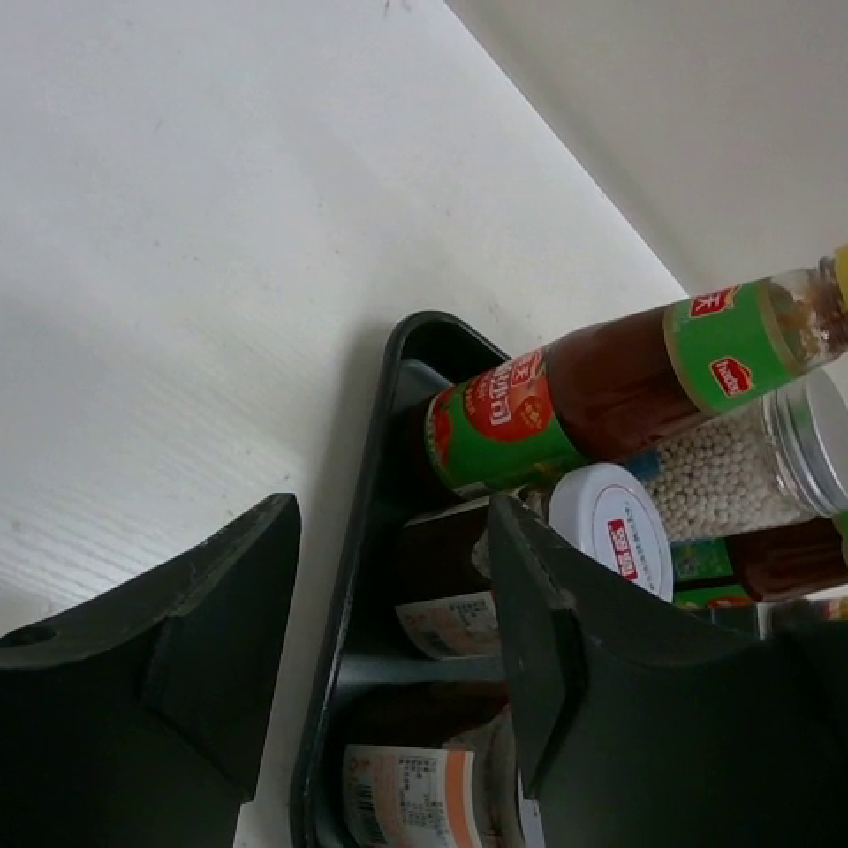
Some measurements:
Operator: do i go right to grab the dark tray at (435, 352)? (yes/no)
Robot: yes
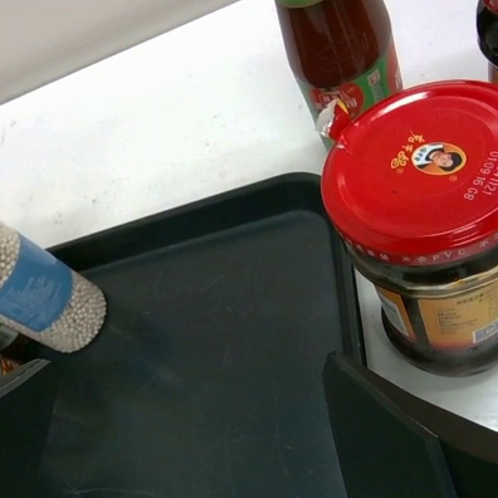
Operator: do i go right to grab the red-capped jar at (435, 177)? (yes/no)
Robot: yes
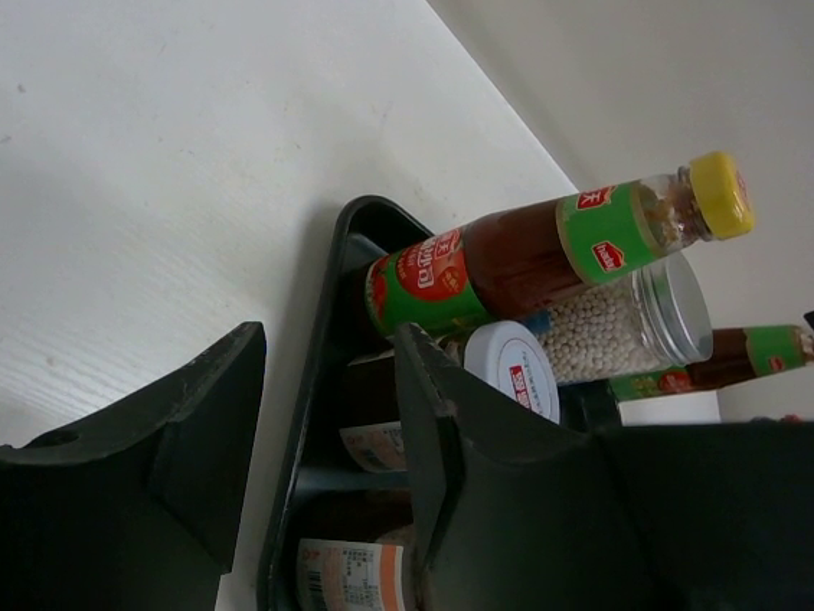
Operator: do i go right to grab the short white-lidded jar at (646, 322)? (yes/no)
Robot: yes
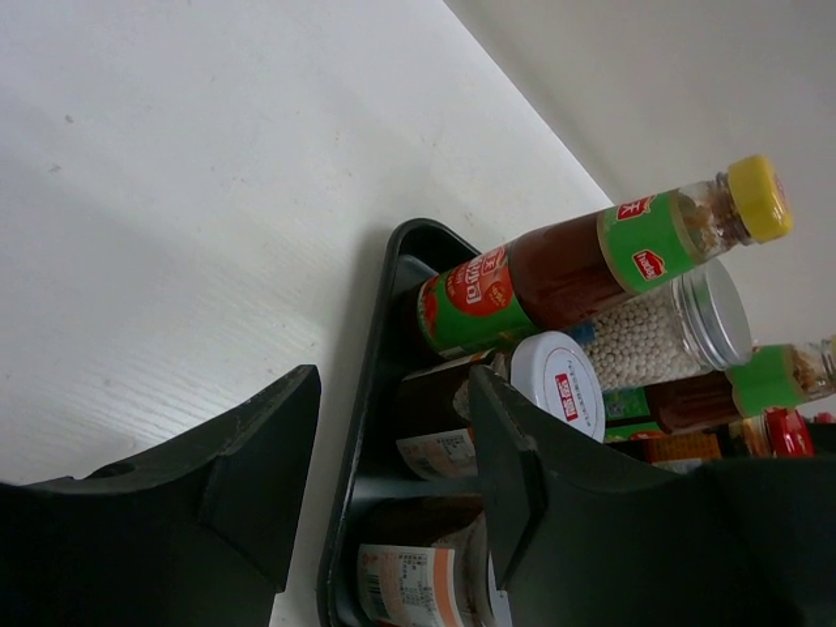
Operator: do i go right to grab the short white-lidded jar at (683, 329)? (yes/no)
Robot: yes
